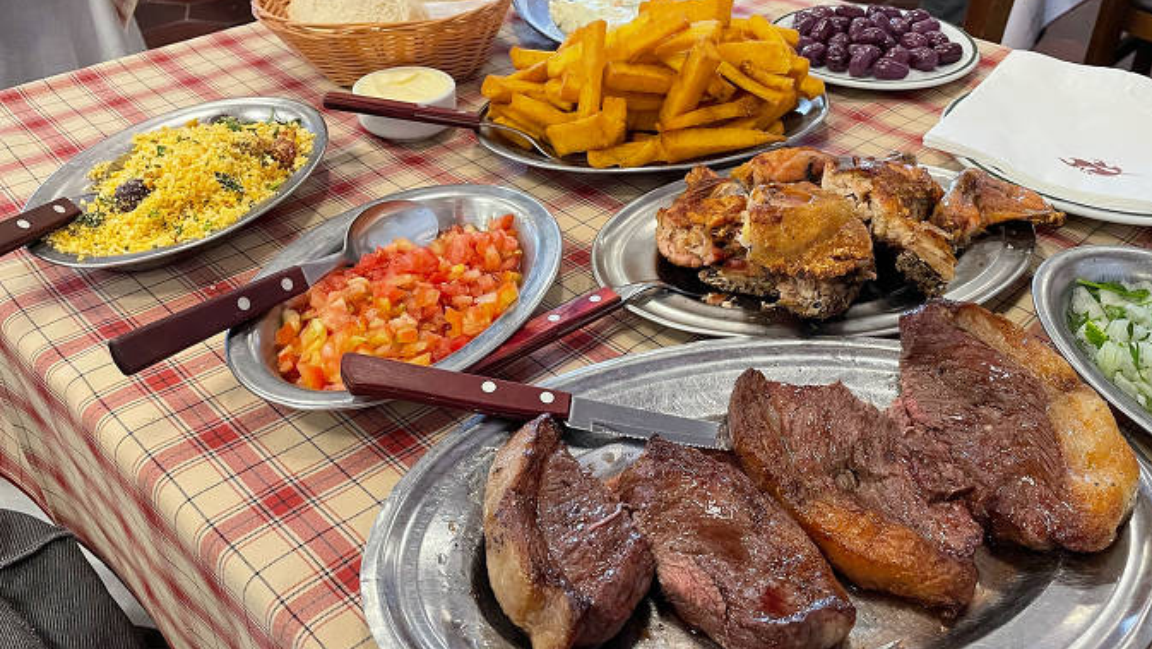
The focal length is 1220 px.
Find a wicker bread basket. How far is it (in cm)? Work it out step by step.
Pixel: (385, 38)
Edge pixels: (252, 11), (495, 35)
Apparent size = sqrt((495 - 252)**2 + (35 - 11)**2) = 244 px
Actual size ~ 17.3 cm
Depth = focal length * actual size / apparent size = 1220 * 17.3 / 244 = 86.5 cm
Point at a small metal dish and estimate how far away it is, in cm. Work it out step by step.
Pixel: (579, 165)
Edge pixels: (483, 144), (825, 117)
Apparent size = sqrt((825 - 483)**2 + (144 - 117)**2) = 343 px
Actual size ~ 23.5 cm
Depth = focal length * actual size / apparent size = 1220 * 23.5 / 343 = 83.6 cm
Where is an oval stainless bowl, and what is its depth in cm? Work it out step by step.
Pixel: (865, 317)
Edge pixels: (594, 276), (1015, 279)
Apparent size = sqrt((1015 - 594)**2 + (279 - 276)**2) = 421 px
Actual size ~ 23.6 cm
Depth = focal length * actual size / apparent size = 1220 * 23.6 / 421 = 68.4 cm
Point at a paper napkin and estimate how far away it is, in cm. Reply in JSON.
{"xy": [1101, 137], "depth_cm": 79.9}
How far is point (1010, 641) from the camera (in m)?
0.493
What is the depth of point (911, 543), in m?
0.511
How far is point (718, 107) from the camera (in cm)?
79.2
